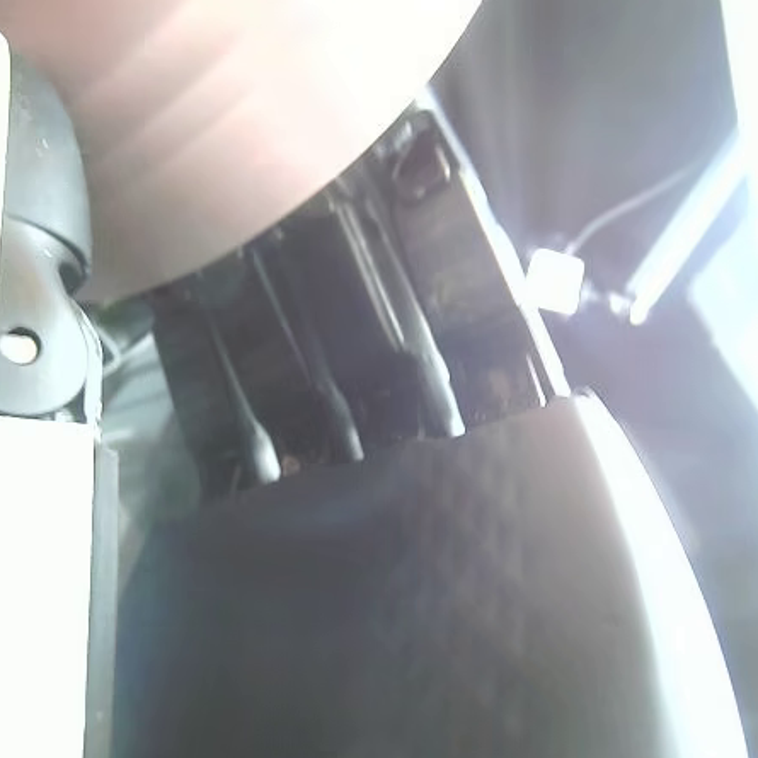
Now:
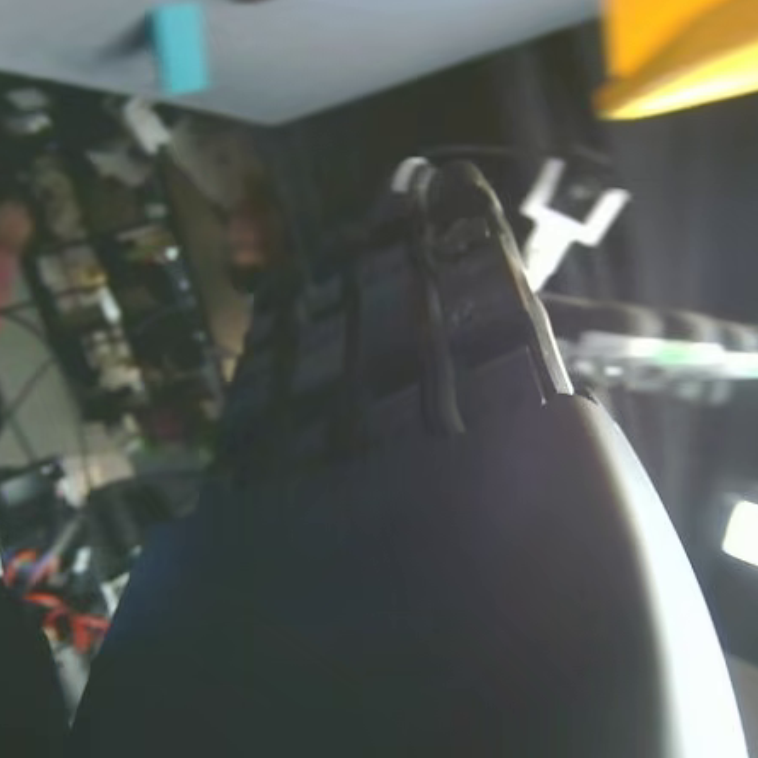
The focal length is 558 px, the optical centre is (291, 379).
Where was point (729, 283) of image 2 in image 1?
[543, 57]
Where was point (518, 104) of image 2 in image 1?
out of view
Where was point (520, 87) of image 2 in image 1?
out of view
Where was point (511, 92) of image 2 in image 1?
out of view
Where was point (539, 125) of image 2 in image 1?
out of view
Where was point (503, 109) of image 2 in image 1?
out of view
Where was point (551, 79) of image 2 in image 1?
out of view
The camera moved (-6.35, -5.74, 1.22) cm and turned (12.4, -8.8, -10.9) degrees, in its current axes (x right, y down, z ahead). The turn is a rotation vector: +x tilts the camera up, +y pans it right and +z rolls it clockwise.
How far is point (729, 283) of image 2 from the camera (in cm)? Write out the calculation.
In image 1: (543, 57)
Lens distortion: small
Without the rotation = (543, 57) rotated by (-12.4, 8.8, 10.9) degrees = (673, 240)
Disparity in x = 673 − 729 = -56 px
Pixels from centre = 673 − 291 = 382 px
Depth = (focal length × move right − pixels from centre × move ahead) ÷ disparity = (558 × (-6.35) − 382 × 1.22) ÷ (-56) = (-3543.3 − 466.04) ÷ (-56) = -4009.34 ÷ (-56) = 71.6 cm
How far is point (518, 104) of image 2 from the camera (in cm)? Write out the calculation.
In image 1: out of view, so can't triangulate
Depth by eye ≈ 74.5 cm
